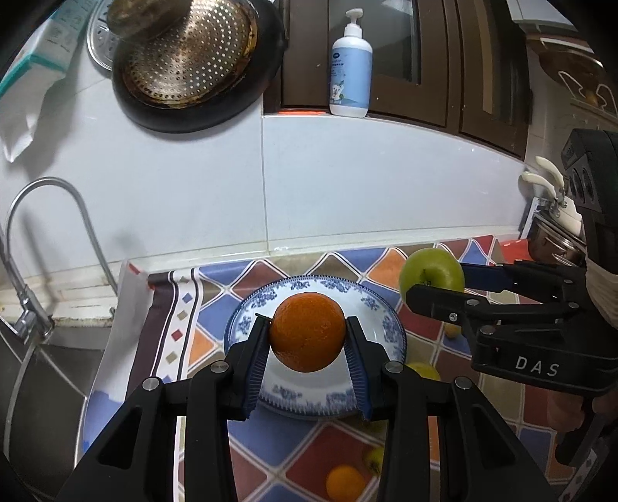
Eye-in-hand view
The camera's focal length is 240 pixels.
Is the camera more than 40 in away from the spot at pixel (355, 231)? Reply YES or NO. NO.
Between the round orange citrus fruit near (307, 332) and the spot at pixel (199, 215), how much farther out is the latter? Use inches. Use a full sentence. The spot at pixel (199, 215) is more remote from the camera than the round orange citrus fruit near (307, 332) by 8.5 in.
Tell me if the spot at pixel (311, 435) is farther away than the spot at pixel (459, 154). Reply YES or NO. NO.
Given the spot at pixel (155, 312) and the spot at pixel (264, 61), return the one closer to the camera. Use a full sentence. Comparing the spot at pixel (155, 312) and the spot at pixel (264, 61), the smaller distance from the camera belongs to the spot at pixel (264, 61).
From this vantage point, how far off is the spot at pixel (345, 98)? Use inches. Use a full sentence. The camera is separated from the spot at pixel (345, 98) by 10.8 in.
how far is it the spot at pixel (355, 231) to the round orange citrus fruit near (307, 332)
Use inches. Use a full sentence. The real-world distance between the spot at pixel (355, 231) and the round orange citrus fruit near (307, 332) is approximately 12.2 in.
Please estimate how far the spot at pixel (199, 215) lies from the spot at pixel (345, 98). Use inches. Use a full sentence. The distance separating the spot at pixel (199, 215) and the spot at pixel (345, 98) is roughly 10.6 in.
